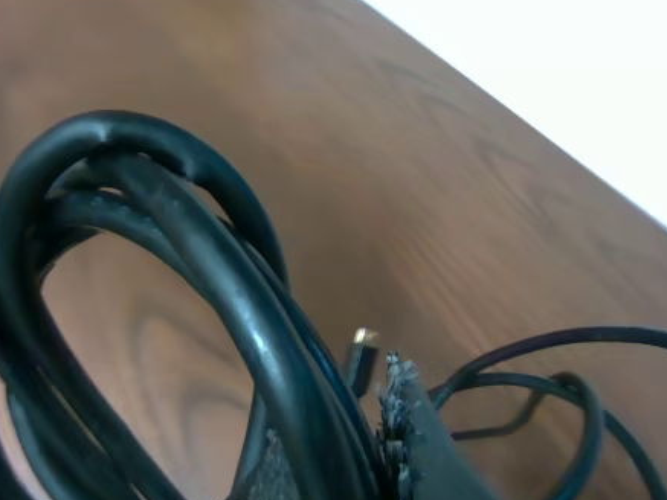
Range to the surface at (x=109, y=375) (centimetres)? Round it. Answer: Close to 42 cm.
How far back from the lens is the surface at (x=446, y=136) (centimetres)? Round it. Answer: The camera is 67 cm from the surface at (x=446, y=136).
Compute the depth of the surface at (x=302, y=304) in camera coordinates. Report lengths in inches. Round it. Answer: 19 in, roughly.
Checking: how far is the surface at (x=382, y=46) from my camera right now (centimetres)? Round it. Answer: Approximately 78 cm.
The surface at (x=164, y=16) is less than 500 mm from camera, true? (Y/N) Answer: N
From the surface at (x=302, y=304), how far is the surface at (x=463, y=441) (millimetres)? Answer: Roughly 189 mm.
